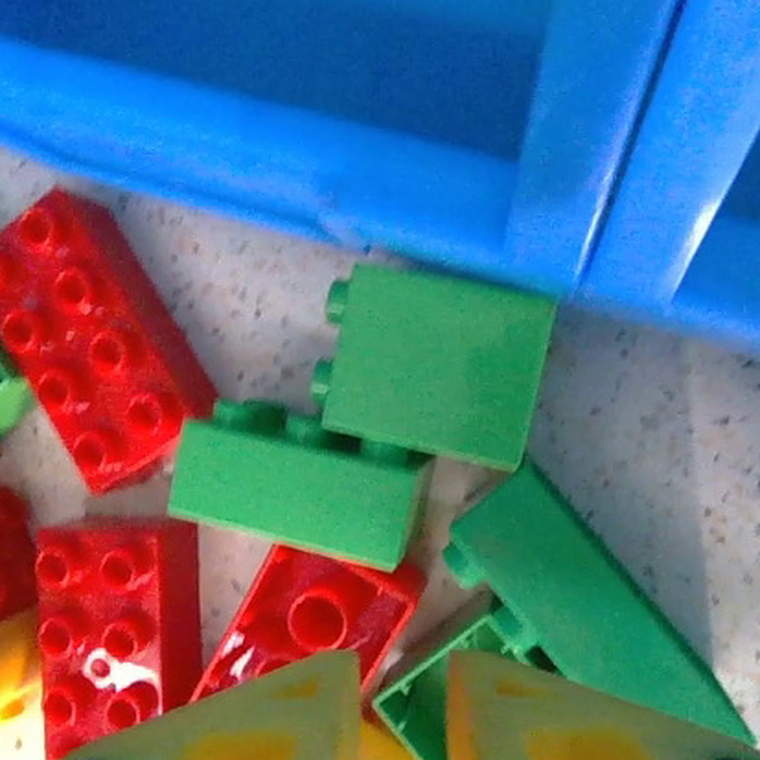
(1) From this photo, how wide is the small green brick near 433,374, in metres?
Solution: 0.037 m
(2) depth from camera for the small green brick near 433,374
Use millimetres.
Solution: 133 mm
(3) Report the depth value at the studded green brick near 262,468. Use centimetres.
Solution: 14.0 cm
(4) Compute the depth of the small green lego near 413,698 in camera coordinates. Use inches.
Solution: 5.9 in
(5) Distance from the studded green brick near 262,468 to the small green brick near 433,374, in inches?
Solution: 1.5 in
